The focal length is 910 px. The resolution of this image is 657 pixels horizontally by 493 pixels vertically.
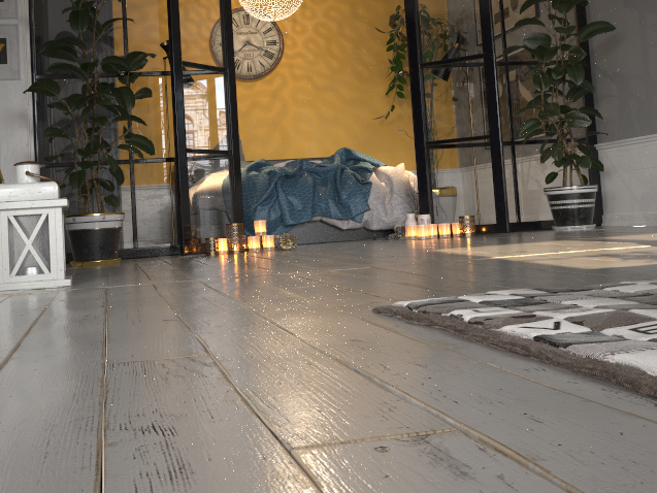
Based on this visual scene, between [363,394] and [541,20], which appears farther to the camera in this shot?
[541,20]

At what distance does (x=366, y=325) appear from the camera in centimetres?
166

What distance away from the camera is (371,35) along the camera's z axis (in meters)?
9.08

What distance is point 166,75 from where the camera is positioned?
19.7 ft

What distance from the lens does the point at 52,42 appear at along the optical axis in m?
5.47

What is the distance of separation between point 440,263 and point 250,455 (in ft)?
8.58

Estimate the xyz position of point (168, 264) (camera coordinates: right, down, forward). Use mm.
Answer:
(-835, 93, 4782)

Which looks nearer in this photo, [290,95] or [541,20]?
[541,20]

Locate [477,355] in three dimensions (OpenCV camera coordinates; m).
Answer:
(0.20, 0.14, 1.25)

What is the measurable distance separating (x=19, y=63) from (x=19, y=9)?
349 millimetres

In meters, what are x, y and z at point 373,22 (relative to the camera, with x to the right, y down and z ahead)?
(0.46, -2.27, 9.08)

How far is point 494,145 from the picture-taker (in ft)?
20.1

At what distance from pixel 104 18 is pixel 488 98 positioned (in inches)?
103

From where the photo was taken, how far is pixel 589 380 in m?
1.04

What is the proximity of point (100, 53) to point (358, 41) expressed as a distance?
12.2 feet

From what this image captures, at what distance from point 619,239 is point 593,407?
144 inches

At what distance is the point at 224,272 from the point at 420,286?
4.54 ft

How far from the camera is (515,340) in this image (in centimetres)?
124

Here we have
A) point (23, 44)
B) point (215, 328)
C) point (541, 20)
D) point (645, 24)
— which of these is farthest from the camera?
point (541, 20)

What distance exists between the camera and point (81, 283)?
352 centimetres

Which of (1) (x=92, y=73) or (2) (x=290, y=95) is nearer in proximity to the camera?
(1) (x=92, y=73)

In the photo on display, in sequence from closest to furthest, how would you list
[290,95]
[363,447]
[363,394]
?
[363,447] < [363,394] < [290,95]

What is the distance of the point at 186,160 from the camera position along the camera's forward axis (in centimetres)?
563
